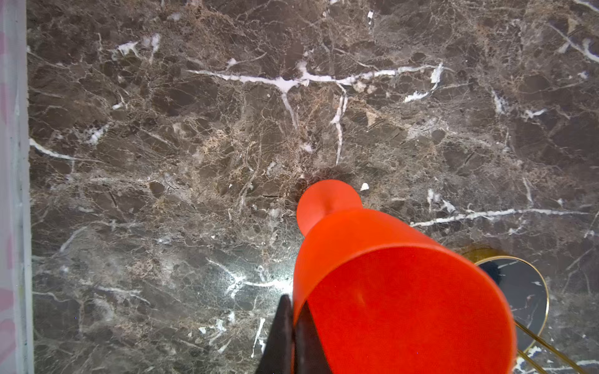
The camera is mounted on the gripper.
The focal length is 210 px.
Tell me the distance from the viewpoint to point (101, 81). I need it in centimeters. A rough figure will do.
I'd estimate 21 centimeters.
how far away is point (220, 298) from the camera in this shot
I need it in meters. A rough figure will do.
The camera is 0.26 meters from point (220, 298).
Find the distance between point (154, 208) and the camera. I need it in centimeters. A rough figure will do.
24 centimeters or so.
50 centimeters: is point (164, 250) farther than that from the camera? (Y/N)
N
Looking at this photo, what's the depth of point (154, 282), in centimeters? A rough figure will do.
I'd estimate 25 centimeters.
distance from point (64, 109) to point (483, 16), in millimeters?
Somewhere around 457 millimeters.
